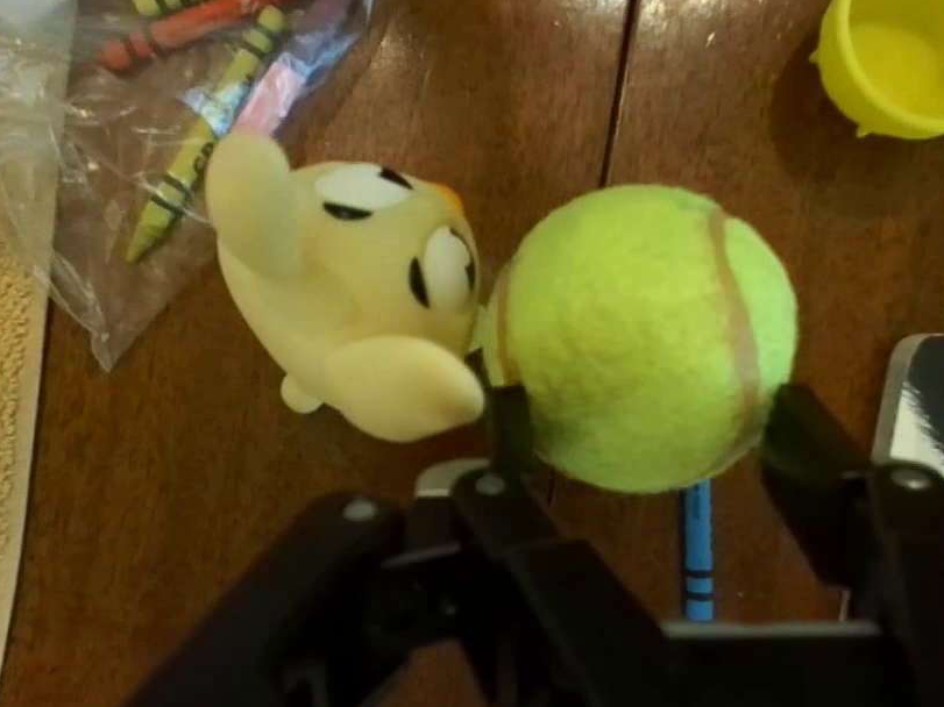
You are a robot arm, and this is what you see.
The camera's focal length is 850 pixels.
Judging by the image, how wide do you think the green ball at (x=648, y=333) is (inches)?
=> Looks like 2.2 in.
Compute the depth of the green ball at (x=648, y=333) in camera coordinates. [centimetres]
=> It's about 14.7 cm away.
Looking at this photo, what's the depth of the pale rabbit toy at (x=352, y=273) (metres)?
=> That's 0.159 m.
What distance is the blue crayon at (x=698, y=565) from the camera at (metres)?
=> 0.250 m or so.
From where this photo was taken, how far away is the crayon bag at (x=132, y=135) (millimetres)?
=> Close to 245 mm.
